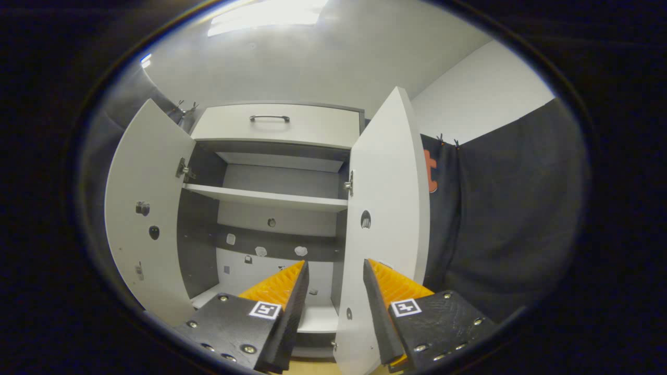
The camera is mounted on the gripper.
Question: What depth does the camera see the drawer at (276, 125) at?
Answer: 385 mm

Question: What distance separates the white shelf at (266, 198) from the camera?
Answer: 379 mm

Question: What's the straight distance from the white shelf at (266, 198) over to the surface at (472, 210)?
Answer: 1000 mm

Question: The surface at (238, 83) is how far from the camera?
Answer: 1278 mm

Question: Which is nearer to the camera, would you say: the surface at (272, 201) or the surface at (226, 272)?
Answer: the surface at (272, 201)

